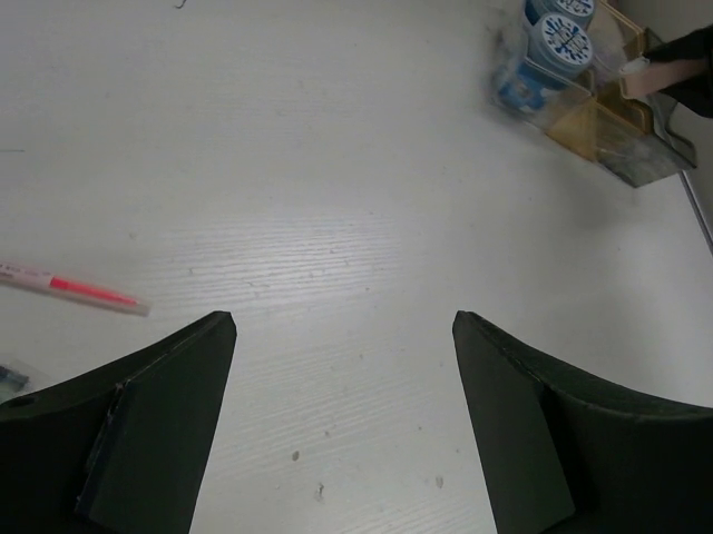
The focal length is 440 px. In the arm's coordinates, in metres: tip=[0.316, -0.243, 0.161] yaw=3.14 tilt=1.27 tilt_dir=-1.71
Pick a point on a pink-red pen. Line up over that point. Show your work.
Pink-red pen: at (18, 275)
Going straight down, the gripper lands at: (257, 373)
Error right in the picture ≈ -0.138 m
Error up in the picture ≈ 0.047 m
Picture right, in the arm's axes = (cos(yaw), sin(yaw)) = (cos(3.14), sin(3.14)) = (-1.000, 0.002)
Picture up, in the arm's axes = (-sin(yaw), cos(yaw)) = (-0.002, -1.000)
Move = error right × picture right + error up × picture up = -0.138 × (-1.000, 0.002) + 0.047 × (-0.002, -1.000) = (0.138, -0.047) m
Goal = tip + move = (0.316, -0.243) + (0.138, -0.047) = (0.454, -0.290) m
Distance to move = √(0.138² + (-0.047)²) = 0.146 m
Lined up already (within 0.02 m)? 0.146 ≥ 0.02, so no
